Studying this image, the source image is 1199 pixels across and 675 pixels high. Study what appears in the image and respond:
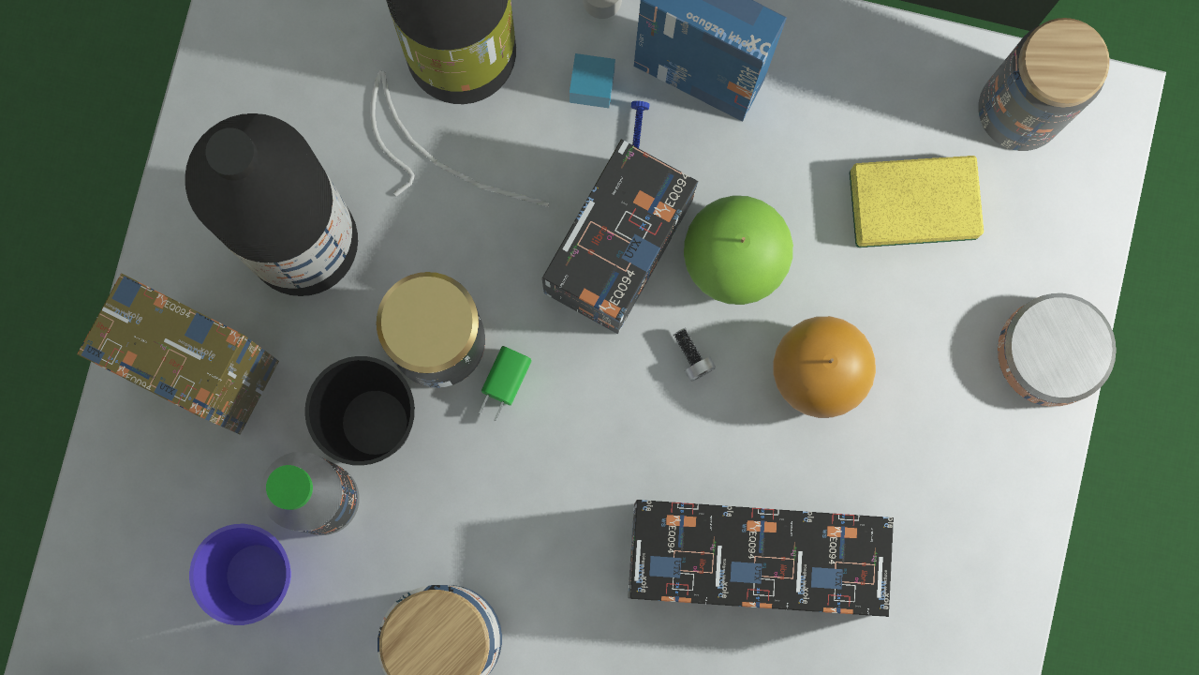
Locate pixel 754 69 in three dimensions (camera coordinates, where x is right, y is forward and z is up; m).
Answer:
(0.111, 1.371, 0.191)

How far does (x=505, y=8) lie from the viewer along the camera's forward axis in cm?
136.5

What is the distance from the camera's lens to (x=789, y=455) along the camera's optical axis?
1484 millimetres

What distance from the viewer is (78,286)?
87.45 inches

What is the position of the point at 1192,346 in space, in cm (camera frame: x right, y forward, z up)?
(68.9, 222.4, -1.0)

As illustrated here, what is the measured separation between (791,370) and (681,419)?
10.5 cm

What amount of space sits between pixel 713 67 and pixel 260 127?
13.92 inches

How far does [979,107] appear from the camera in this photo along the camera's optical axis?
151.0cm

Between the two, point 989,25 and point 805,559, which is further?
point 989,25

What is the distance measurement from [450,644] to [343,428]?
0.237m

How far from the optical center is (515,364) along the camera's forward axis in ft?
4.812

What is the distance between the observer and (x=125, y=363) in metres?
1.331

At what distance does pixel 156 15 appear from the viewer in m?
2.264

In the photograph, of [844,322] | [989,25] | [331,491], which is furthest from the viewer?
[989,25]

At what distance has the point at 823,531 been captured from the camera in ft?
4.604

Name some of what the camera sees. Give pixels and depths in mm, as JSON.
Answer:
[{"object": "bolt", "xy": [638, 120], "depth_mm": 1506}, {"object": "box", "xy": [709, 48], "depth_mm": 1376}]

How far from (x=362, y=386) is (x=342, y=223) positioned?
0.440ft

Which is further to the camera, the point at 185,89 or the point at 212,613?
the point at 185,89
